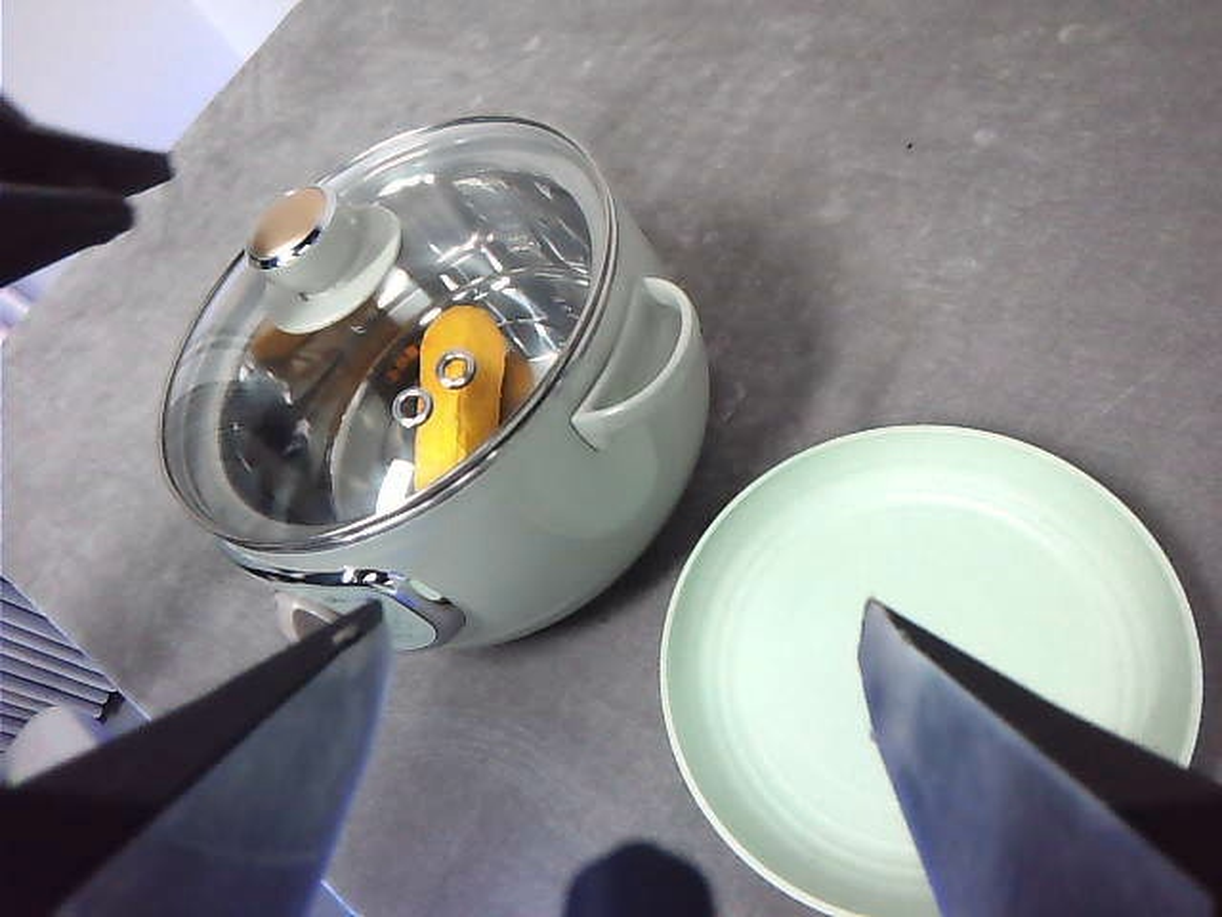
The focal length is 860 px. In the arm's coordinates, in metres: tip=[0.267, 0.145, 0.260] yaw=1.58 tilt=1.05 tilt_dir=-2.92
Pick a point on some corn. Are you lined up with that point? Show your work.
Corn: pixel (461, 409)
Where the gripper would land if it went straight down: (856, 908)
Gap right in the image: about -0.142 m
Gap up in the image: about 0.209 m
Image right, in the arm's axes = (cos(yaw), sin(yaw)) = (cos(1.58), sin(1.58)) = (-0.009, 1.000)
Image up, in the arm's axes = (-sin(yaw), cos(yaw)) = (-1.000, -0.009)
Move = gap right * image right + gap up * image up = -0.142 * (-0.009, 1.000) + 0.209 * (-1.000, -0.009) = (-0.208, -0.144) m
Goal = tip + move = (0.267, 0.145) + (-0.208, -0.144) = (0.059, 0.001) m
Distance to move = sqrt((-0.208)^2 + (-0.144)^2) = 0.253 m
Lined up (within 0.02 m)? 0.253 >= 0.02, so no
